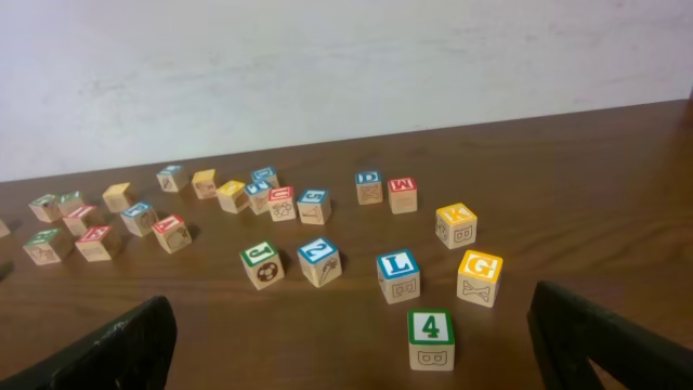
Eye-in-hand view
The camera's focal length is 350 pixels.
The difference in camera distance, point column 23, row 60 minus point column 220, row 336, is 257 millimetres.
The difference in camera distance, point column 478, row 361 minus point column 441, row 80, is -326 millimetres.
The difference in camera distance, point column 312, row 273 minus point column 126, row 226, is -142 millimetres.
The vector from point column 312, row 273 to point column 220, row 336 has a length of 94 millimetres.
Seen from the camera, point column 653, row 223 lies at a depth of 346 millimetres.
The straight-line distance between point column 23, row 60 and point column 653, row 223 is 880 millimetres.
